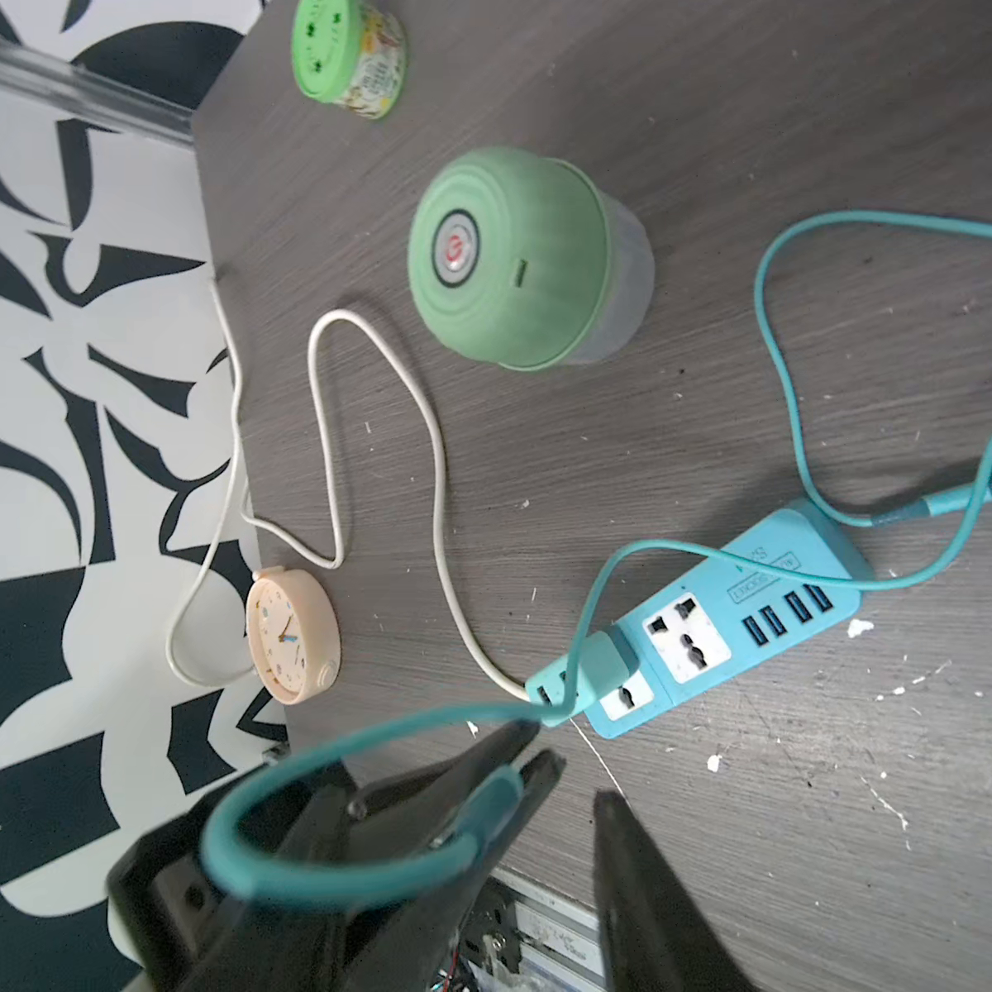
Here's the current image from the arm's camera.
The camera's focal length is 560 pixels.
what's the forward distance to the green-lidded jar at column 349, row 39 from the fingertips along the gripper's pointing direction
Counting only the direction the gripper points, the green-lidded jar at column 349, row 39 is ahead of the jaw tips by 14.9 in.
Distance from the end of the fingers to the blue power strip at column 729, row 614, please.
From the end effector fingertips to the blue power strip at column 729, row 614 it is 7.7 in.
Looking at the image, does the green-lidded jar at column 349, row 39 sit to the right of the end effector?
no
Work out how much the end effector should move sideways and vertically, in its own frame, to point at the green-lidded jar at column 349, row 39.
The sideways and vertical offset from the gripper's axis to the green-lidded jar at column 349, row 39 is 3.8 in left and 6.9 in up.
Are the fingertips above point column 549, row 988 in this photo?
Yes.
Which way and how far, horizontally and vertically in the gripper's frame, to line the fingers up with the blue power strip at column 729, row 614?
The alignment correction needed for the blue power strip at column 729, row 614 in gripper coordinates is 4.3 in right and 2.8 in down.
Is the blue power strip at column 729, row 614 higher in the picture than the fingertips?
Yes.
